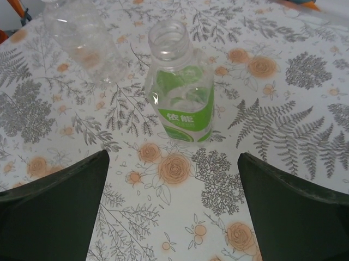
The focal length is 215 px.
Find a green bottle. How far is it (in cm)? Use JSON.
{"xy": [181, 92], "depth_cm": 18.9}
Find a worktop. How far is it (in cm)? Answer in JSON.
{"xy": [283, 125], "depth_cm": 27.1}
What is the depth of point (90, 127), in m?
0.326
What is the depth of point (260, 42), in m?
0.333
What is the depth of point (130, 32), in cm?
40.1
